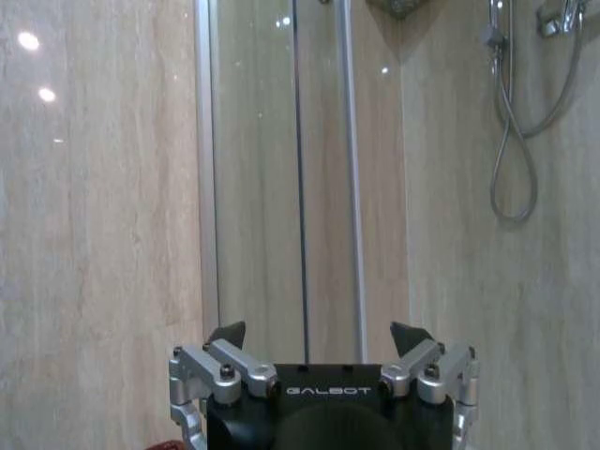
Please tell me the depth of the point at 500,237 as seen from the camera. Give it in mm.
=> ~969 millimeters.
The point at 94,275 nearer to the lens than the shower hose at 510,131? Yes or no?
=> Yes.
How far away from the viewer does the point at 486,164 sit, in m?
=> ~1.00 meters.
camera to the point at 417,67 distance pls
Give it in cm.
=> ~120 centimeters.
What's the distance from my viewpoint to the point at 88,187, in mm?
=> ~625 millimeters.
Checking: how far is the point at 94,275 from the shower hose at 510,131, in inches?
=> ~46 inches.
